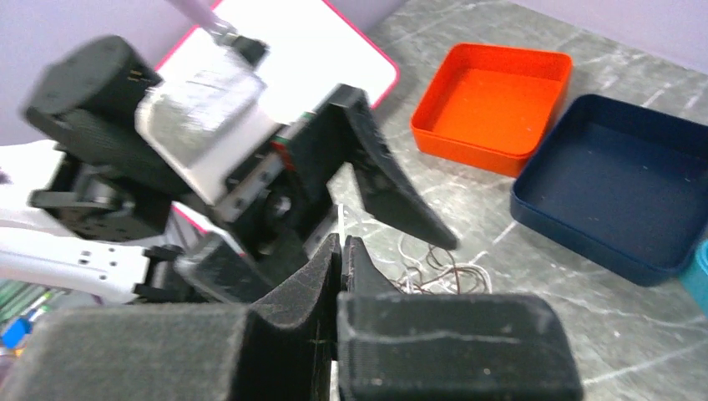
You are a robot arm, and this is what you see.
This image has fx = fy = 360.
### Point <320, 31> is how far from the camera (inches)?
about 23.6 inches

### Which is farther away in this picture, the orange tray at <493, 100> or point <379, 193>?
the orange tray at <493, 100>

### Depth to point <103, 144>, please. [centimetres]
about 19.0 centimetres

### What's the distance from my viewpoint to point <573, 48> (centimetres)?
about 57.9 centimetres

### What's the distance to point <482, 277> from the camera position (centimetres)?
about 46.4 centimetres

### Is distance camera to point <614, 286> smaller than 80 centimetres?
yes

